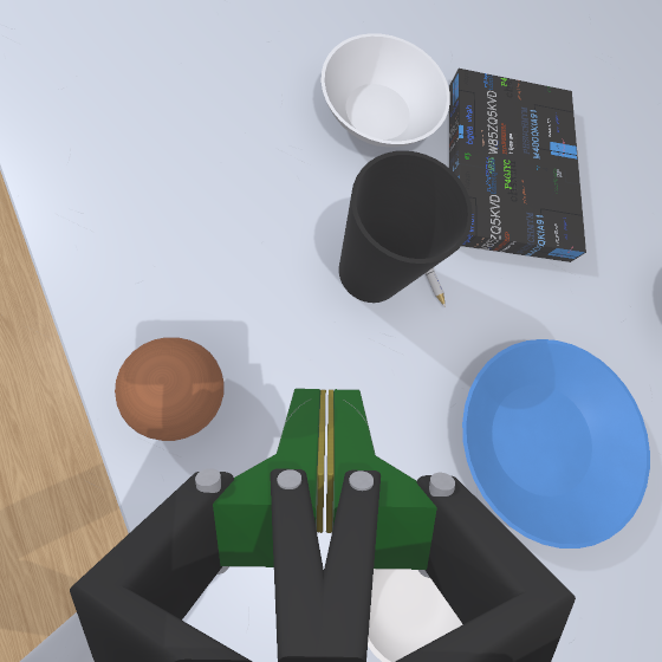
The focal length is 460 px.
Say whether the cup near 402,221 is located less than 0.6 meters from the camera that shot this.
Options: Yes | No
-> Yes
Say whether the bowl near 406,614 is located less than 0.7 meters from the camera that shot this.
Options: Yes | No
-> Yes
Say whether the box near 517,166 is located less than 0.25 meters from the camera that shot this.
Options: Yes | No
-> No
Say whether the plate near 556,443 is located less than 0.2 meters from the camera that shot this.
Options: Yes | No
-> No
